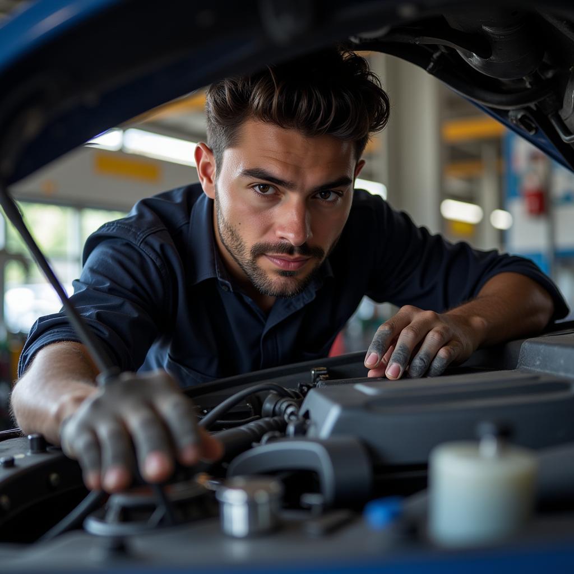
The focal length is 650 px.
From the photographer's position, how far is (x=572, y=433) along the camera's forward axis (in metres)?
0.67

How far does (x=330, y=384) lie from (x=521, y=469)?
1.83 feet

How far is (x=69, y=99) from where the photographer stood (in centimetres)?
56

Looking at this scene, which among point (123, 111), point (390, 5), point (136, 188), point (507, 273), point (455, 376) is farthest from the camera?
point (136, 188)

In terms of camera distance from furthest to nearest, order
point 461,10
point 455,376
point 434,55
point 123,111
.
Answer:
point 434,55 → point 461,10 → point 455,376 → point 123,111

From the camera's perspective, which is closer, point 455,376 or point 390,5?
point 390,5

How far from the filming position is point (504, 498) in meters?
0.43

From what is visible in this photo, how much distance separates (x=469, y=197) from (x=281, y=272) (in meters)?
16.0

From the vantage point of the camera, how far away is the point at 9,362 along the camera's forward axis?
12.4ft

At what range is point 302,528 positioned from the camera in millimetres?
500

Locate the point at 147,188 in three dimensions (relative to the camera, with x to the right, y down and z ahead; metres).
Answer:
(-1.73, -1.21, 8.00)

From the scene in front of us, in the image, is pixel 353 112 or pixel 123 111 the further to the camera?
pixel 353 112

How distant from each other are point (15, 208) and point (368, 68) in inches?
44.1

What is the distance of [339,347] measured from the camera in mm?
5891

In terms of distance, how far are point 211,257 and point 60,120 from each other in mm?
901

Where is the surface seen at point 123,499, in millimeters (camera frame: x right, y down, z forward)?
(-141, 183, 559)

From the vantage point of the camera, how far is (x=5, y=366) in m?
3.82

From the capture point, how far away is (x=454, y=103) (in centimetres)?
1049

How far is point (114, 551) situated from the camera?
1.48 feet

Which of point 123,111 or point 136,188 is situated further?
point 136,188

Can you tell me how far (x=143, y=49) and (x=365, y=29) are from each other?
196 mm

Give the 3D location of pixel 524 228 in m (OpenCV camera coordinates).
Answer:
(2.19, -0.54, 6.00)

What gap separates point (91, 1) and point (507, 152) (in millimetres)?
6389
